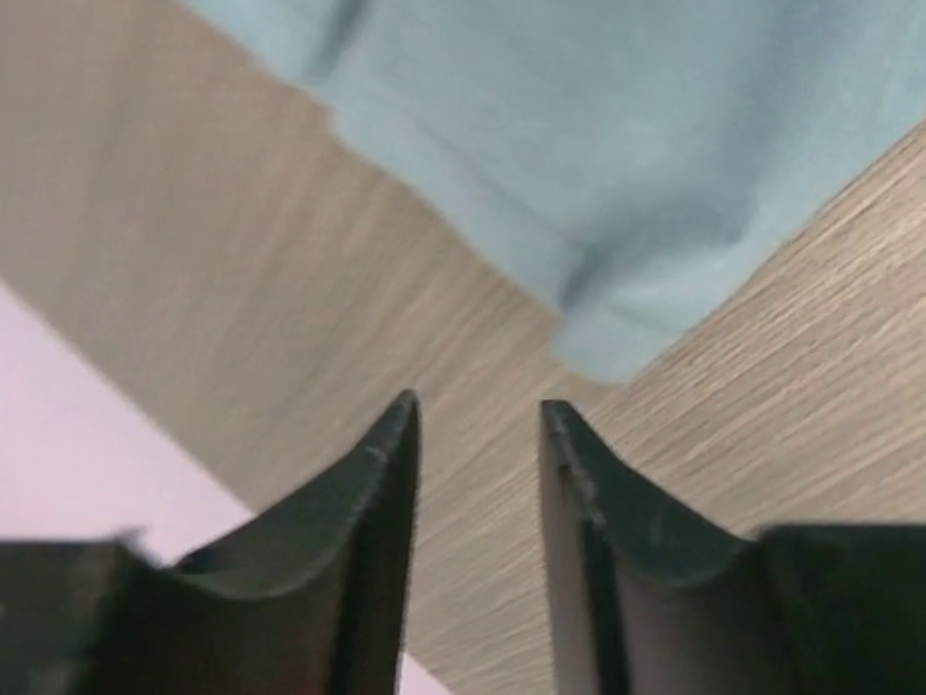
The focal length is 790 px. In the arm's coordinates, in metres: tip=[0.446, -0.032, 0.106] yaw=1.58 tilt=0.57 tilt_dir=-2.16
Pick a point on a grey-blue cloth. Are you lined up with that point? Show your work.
Grey-blue cloth: pixel (627, 45)
Spot straight below the gripper: (636, 226)
Gap right in the picture ≈ -0.008 m
Gap up in the picture ≈ 0.047 m
Picture right, in the arm's axes = (cos(yaw), sin(yaw)) = (cos(1.58), sin(1.58)) = (-0.009, 1.000)
Picture up, in the arm's axes = (-sin(yaw), cos(yaw)) = (-1.000, -0.009)
Move = gap right × picture right + gap up × picture up = -0.008 × (-0.009, 1.000) + 0.047 × (-1.000, -0.009) = (-0.047, -0.008) m
New position = tip + move = (0.446, -0.032) + (-0.047, -0.008) = (0.399, -0.040) m
Distance to move = √((-0.047)² + (-0.008)²) = 0.048 m
Lined up (within 0.02 m)? 0.048 ≥ 0.02, so no
